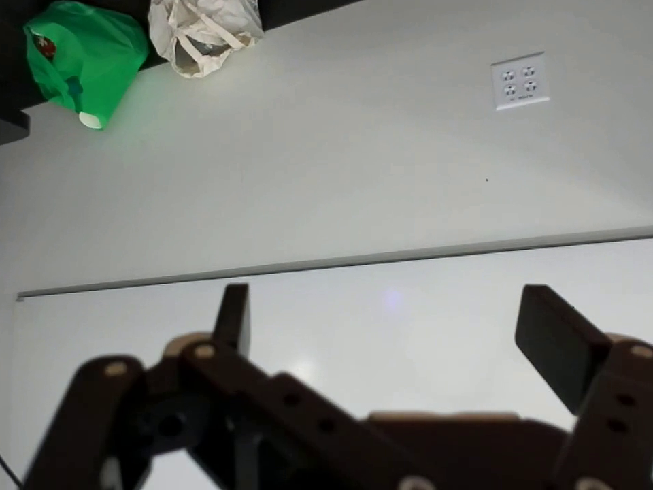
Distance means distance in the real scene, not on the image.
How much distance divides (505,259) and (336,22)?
0.843 m

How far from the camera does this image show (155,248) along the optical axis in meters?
1.611

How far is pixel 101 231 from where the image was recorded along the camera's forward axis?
1704mm

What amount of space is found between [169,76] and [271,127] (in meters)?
0.469

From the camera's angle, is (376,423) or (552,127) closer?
(376,423)

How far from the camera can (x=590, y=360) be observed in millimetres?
129

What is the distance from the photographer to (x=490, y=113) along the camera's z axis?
1.307 m

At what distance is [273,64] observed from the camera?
1550 millimetres

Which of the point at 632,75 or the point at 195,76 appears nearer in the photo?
the point at 632,75

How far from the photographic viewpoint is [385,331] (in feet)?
4.319

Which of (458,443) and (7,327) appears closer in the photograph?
(458,443)

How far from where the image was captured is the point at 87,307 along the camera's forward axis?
1.676 meters

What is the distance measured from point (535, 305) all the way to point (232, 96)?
5.108 ft

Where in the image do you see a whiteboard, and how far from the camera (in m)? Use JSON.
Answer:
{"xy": [386, 333], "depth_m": 1.314}

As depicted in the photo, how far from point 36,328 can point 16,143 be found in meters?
0.758

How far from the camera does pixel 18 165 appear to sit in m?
1.911

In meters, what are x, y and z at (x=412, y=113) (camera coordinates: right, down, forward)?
(0.230, -0.354, 1.375)

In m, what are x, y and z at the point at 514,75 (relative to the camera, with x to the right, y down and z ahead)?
(0.471, -0.427, 1.303)
